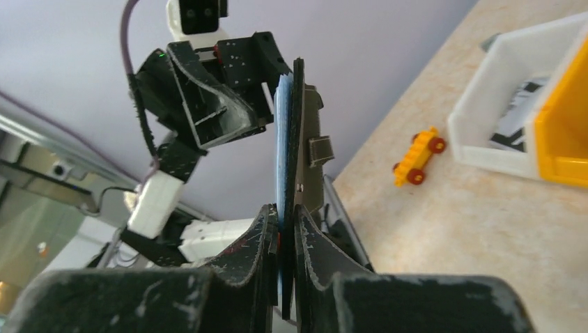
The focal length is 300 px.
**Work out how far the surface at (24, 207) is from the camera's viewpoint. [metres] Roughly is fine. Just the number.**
3.26

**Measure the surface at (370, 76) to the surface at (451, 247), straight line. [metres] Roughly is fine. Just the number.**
0.48

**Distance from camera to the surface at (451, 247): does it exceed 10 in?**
yes

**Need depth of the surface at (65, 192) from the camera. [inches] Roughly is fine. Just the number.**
27

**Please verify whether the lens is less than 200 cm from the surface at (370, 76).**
yes

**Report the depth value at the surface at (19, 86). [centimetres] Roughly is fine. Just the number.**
67

